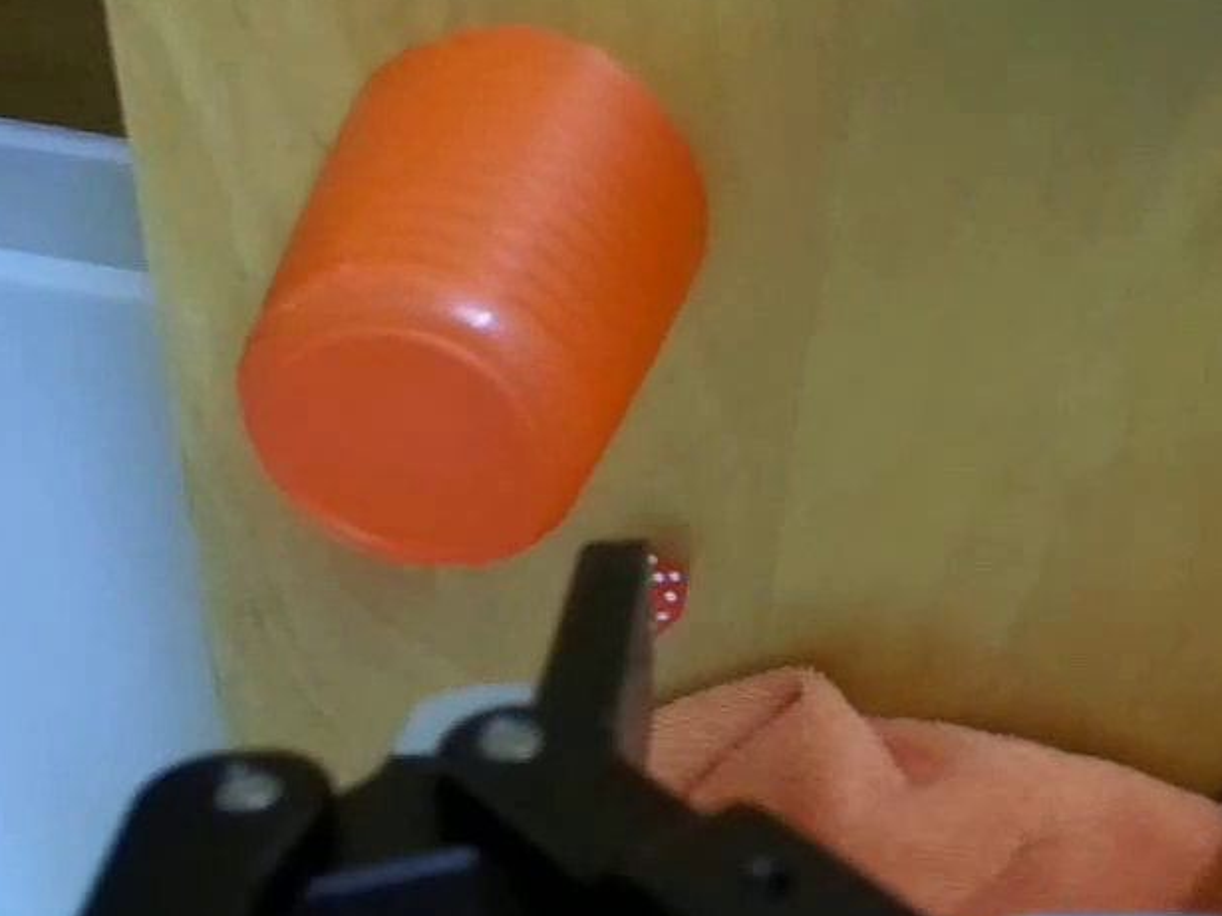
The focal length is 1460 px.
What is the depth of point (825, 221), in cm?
29.6
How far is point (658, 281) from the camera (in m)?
0.267
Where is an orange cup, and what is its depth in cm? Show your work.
Location: (491, 255)
Opposite edges: (304, 211), (640, 378)
Apparent size = sqrt((640 - 304)^2 + (378 - 211)^2) = 375 px
Real size ≈ 6.2 cm
Distance = focal length * real size / apparent size = 1460 * 6.2 / 375 = 24.1 cm
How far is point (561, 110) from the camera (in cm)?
26.0
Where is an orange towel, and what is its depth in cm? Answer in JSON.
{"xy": [996, 827], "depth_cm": 35.2}
